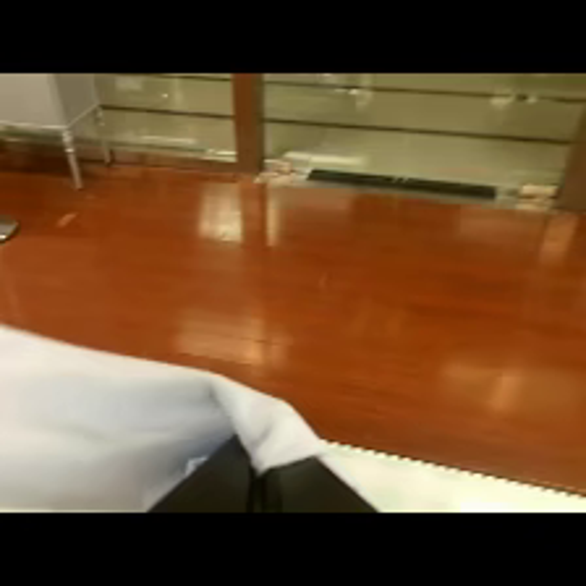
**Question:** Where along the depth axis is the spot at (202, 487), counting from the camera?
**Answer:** 0.143 meters

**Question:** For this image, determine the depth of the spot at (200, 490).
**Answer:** 0.141 meters

